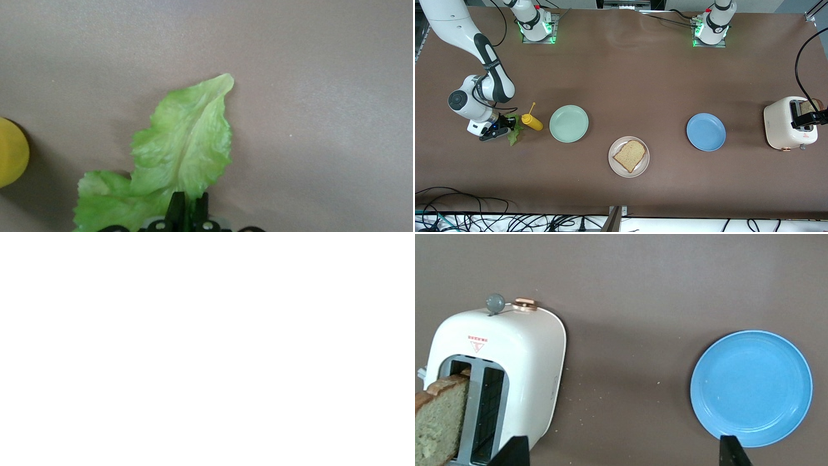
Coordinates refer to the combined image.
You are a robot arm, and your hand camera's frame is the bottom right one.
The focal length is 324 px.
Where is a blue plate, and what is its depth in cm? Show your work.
Location: (751, 388)
Edges: (694, 369), (810, 406)
Span in the image = √((810 - 694)² + (406 - 369)²) = 122 px
True span ≈ 20.1 cm
Depth = focal length · true span / span in the image = 324 · 20.1 / 122 = 53.4 cm
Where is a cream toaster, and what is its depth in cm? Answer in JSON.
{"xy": [522, 367], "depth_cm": 38.8}
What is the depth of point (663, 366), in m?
0.547
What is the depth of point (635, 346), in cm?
54.4
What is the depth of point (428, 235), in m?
0.531
